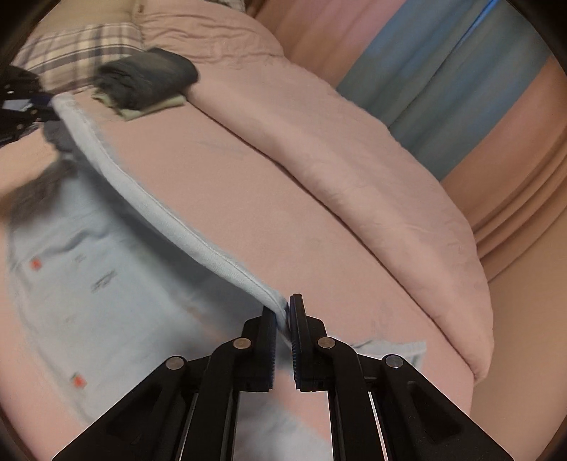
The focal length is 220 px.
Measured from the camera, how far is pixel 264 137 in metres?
0.25

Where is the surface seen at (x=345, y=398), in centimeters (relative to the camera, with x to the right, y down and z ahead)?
(1.7, 4.6, 4.7)

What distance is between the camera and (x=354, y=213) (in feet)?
0.79

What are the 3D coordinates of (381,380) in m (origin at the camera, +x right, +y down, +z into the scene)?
(0.034, 0.051, 0.057)

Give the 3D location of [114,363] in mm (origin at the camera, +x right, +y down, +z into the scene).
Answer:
(-103, 78, 86)

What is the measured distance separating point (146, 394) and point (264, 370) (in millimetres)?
42

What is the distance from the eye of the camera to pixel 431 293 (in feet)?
0.75

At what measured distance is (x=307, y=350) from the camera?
0.07m

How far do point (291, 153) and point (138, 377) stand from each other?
0.840 feet

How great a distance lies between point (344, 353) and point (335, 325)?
11.2cm

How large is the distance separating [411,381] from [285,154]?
24.7cm

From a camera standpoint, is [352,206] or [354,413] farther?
[352,206]

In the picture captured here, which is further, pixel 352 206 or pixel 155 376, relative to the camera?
pixel 352 206

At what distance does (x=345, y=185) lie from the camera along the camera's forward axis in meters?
0.24

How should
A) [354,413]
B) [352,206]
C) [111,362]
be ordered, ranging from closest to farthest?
[354,413], [111,362], [352,206]

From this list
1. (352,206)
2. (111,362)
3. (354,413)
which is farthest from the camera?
(352,206)

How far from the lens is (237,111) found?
0.25 meters

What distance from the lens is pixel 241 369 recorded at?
6.3 centimetres

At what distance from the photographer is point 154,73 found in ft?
0.60

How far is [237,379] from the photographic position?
60mm

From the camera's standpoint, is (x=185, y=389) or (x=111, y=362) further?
(x=111, y=362)

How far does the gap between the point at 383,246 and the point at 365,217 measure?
0.129 feet
